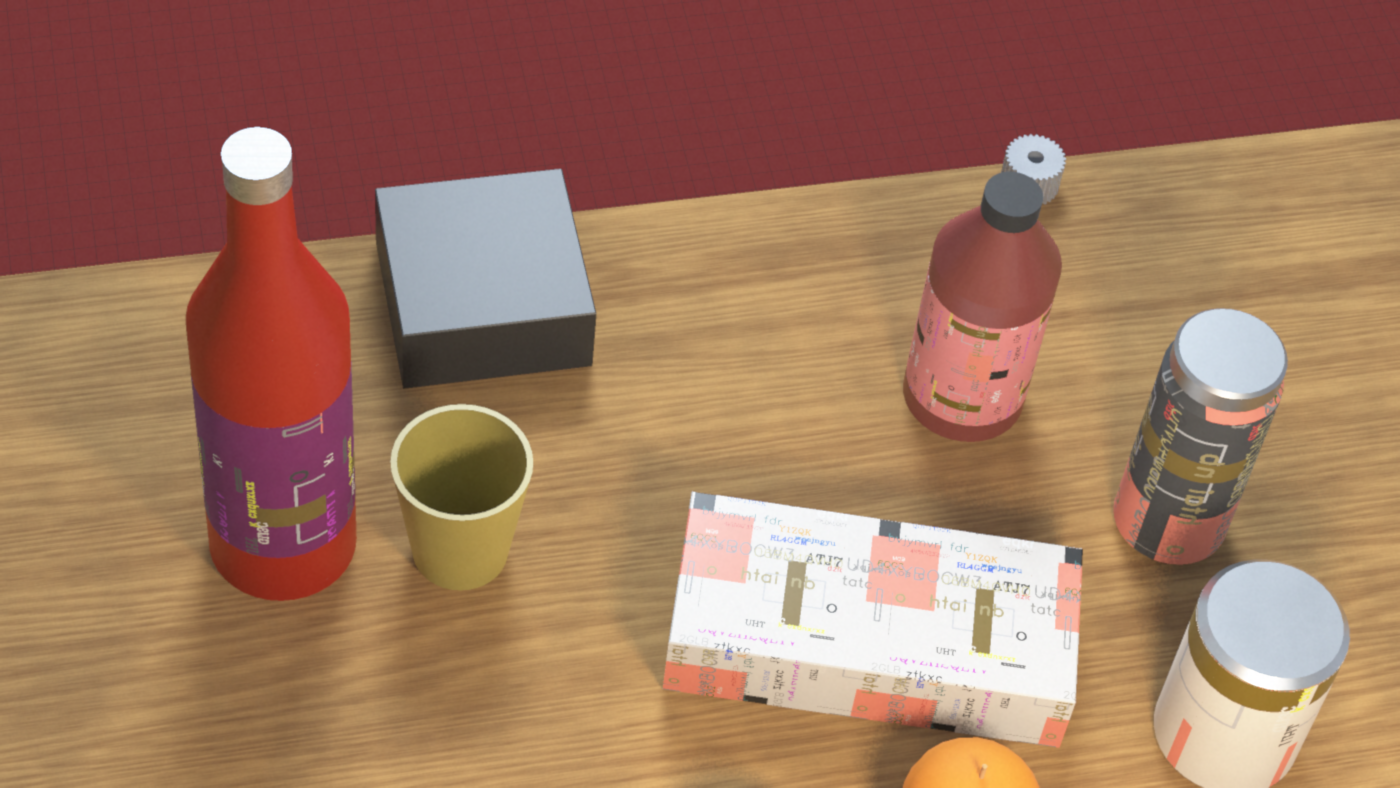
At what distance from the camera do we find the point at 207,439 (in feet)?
4.497

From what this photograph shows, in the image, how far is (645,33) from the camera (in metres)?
2.883

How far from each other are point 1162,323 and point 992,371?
0.516 feet

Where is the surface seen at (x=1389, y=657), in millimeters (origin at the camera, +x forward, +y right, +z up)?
(1492, 360, -138)

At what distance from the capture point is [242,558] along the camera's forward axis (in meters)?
1.435

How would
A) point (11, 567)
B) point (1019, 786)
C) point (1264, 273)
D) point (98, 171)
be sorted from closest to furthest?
point (1019, 786) → point (11, 567) → point (1264, 273) → point (98, 171)

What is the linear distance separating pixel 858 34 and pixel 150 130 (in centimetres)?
71.6

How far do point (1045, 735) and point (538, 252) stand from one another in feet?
1.240

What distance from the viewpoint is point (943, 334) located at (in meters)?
1.495

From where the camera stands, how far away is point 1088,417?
1.571 meters

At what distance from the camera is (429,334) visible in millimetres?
1512

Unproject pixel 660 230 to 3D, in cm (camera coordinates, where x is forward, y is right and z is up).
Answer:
(162.7, -2.3, 9.3)

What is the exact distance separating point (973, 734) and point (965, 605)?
0.217 ft

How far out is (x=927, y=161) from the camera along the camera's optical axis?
9.216 feet

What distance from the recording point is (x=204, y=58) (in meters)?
2.816

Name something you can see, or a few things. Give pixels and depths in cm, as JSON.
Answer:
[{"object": "cup", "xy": [461, 481], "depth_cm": 148.0}, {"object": "bottle", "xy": [983, 314], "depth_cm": 146.7}]

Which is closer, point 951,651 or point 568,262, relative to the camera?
point 951,651

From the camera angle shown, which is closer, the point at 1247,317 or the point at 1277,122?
the point at 1247,317
